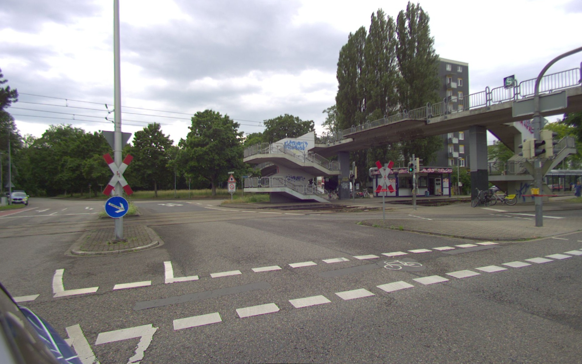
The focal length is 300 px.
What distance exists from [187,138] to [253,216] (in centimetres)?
3400

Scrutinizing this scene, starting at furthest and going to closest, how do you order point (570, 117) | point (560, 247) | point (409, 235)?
1. point (570, 117)
2. point (409, 235)
3. point (560, 247)

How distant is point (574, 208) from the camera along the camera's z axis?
54.5 feet

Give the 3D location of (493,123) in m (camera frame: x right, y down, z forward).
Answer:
(13.05, -3.53, 19.10)

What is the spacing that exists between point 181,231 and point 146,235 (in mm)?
1529

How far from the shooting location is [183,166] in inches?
1835

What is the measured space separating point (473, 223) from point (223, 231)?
8957mm

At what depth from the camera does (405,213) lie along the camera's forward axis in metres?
16.8

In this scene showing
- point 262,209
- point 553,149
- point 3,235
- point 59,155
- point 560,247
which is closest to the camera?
point 560,247

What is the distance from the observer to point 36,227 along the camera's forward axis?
14.4 metres

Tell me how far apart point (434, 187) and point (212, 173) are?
30807 millimetres

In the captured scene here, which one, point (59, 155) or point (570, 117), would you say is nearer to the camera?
point (570, 117)

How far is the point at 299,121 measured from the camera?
60.6 metres

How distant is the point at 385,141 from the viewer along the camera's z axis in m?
26.1

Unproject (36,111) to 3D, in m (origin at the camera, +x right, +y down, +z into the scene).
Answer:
(-13.46, -3.62, 16.30)

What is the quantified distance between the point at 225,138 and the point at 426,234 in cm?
3795

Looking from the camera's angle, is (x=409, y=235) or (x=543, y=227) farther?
(x=543, y=227)

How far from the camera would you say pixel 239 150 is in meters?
46.3

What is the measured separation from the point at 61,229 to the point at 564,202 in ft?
97.4

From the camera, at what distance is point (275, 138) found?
183 ft

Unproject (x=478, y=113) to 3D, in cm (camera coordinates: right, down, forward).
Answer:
(1135, -389, 1786)

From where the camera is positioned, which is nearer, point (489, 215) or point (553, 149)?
point (553, 149)

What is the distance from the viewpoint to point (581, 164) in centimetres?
6712
